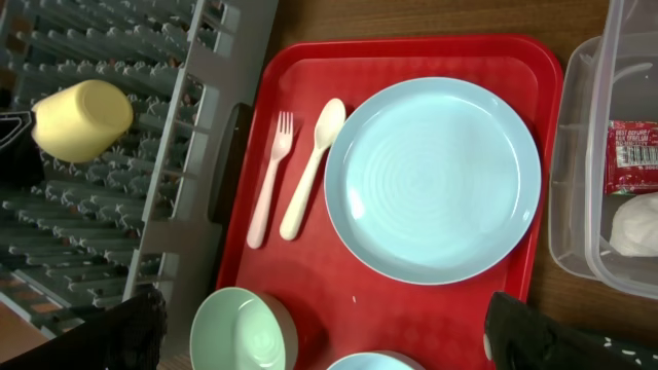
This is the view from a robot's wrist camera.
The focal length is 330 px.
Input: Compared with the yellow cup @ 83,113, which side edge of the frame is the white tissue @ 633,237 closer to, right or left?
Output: right
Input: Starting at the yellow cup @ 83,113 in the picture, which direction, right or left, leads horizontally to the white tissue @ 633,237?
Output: right
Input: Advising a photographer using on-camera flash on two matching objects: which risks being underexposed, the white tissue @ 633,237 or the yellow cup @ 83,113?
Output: the yellow cup
